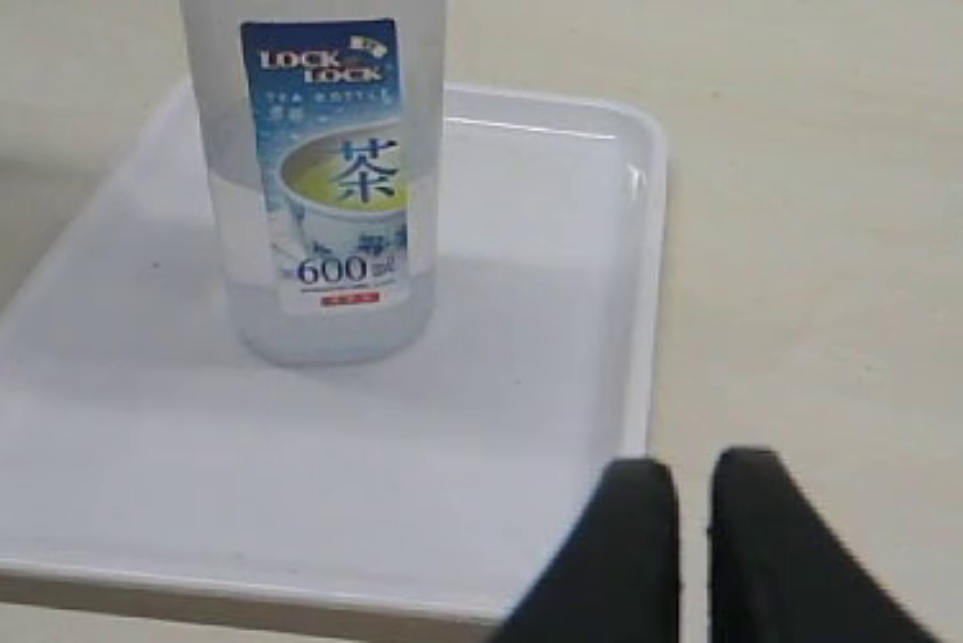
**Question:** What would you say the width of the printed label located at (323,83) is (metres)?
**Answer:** I'd estimate 0.037 metres.

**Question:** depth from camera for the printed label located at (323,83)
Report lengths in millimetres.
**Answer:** Around 317 millimetres.

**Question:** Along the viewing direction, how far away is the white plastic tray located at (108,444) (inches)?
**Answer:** The depth is 14.1 inches.

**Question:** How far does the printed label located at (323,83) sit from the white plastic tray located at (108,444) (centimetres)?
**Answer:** Roughly 12.6 centimetres in a straight line.

